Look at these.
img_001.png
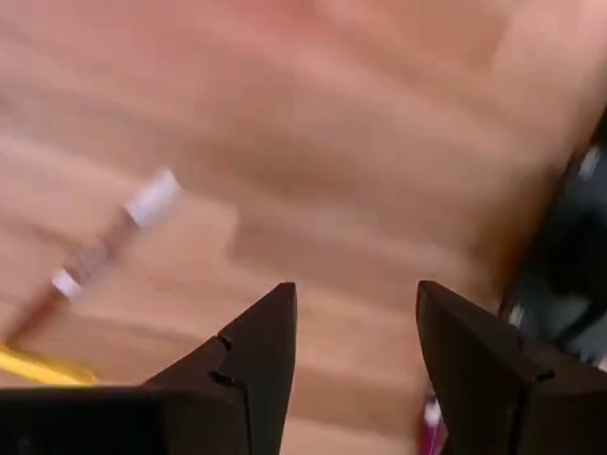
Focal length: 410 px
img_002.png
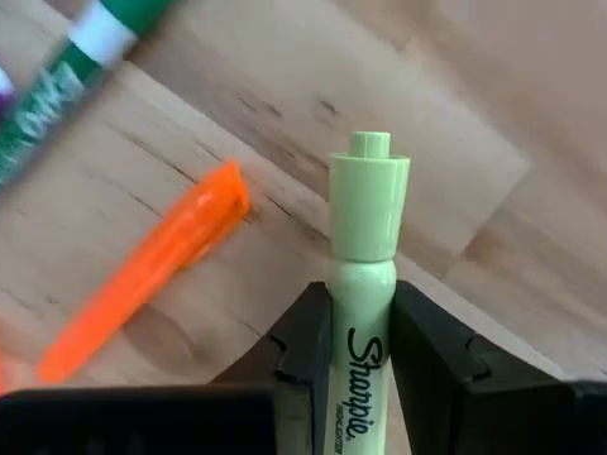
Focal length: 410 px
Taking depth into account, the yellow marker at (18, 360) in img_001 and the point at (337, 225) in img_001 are 20.4 cm apart.
